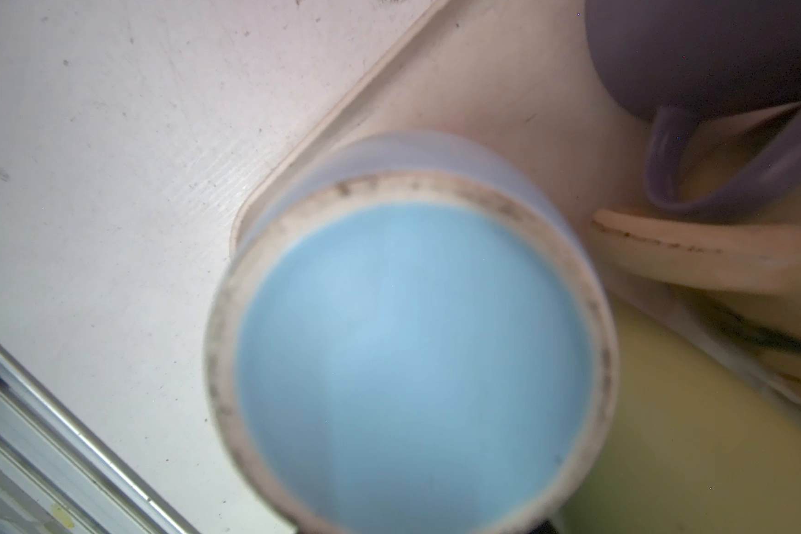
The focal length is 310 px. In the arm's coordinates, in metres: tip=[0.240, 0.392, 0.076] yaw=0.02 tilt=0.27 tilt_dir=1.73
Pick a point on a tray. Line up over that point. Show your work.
Tray: at (488, 73)
Going straight down, the gripper lands at: (419, 339)
Gap right in the image ≈ 0.029 m
Gap up in the image ≈ 0.112 m
Image right, in the arm's axes = (cos(yaw), sin(yaw)) = (cos(0.02), sin(0.02)) = (1.000, 0.020)
Image up, in the arm's axes = (-sin(yaw), cos(yaw)) = (-0.020, 1.000)
Move = gap right × image right + gap up × image up = 0.029 × (1.000, 0.020) + 0.112 × (-0.020, 1.000) = (0.027, 0.113) m
Goal = tip + move = (0.240, 0.392) + (0.027, 0.113) = (0.267, 0.505) m
Distance to move = √(0.027² + 0.113²) = 0.116 m
Already lined up (within 0.02 m)? 0.116 ≥ 0.02, so no
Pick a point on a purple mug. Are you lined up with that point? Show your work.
Purple mug: at (700, 50)
Going straight down, the gripper lands at: (419, 339)
Gap right in the image ≈ 0.081 m
Gap up in the image ≈ 0.104 m
Image right, in the arm's axes = (cos(yaw), sin(yaw)) = (cos(0.02), sin(0.02)) = (1.000, 0.020)
Image up, in the arm's axes = (-sin(yaw), cos(yaw)) = (-0.020, 1.000)
Move = gap right × image right + gap up × image up = 0.081 × (1.000, 0.020) + 0.104 × (-0.020, 1.000) = (0.079, 0.106) m
Goal = tip + move = (0.240, 0.392) + (0.079, 0.106) = (0.319, 0.498) m
Distance to move = √(0.079² + 0.106²) = 0.132 m
Lined up (within 0.02 m)? 0.132 ≥ 0.02, so no
